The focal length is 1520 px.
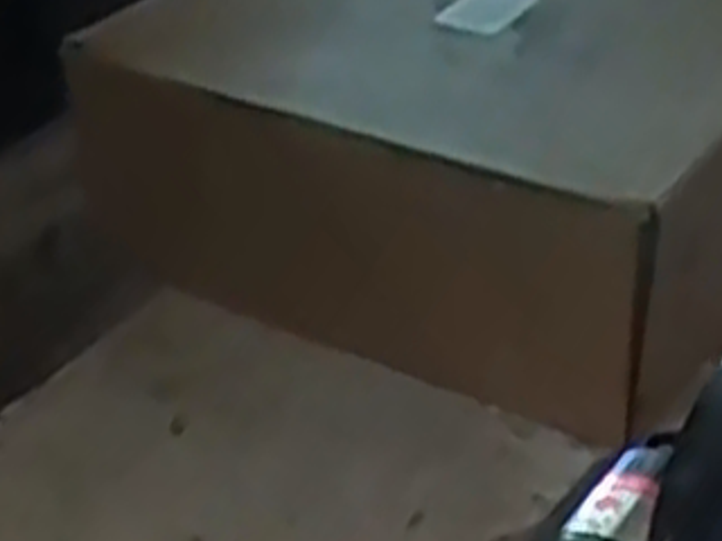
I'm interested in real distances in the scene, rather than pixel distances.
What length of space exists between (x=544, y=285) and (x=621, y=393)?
0.046 metres

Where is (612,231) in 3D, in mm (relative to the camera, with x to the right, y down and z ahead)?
(80, -13, 482)

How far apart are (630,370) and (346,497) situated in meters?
0.105

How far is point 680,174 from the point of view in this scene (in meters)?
0.494

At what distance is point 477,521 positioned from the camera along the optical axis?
50.9 cm

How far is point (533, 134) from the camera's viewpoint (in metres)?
0.529

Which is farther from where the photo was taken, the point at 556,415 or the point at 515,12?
the point at 515,12

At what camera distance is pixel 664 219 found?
486 millimetres

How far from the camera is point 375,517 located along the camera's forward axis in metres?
0.510

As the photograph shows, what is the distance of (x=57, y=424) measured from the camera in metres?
0.564

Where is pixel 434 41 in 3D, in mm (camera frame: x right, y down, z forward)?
(29, -91, 609)

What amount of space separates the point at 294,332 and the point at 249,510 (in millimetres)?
101

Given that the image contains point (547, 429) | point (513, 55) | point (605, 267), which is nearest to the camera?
point (605, 267)

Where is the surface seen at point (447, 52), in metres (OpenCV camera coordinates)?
(0.034, -0.085, 0.601)

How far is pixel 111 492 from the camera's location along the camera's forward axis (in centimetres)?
52.9

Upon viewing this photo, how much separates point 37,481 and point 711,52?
0.944ft

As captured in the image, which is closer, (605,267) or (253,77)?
(605,267)

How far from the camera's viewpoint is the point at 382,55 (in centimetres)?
58.9

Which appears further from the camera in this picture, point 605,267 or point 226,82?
point 226,82

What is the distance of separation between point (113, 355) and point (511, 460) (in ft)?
0.544

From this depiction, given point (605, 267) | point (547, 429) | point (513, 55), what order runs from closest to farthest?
point (605, 267) < point (547, 429) < point (513, 55)

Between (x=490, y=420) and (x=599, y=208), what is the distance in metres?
0.100

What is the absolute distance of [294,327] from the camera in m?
0.598
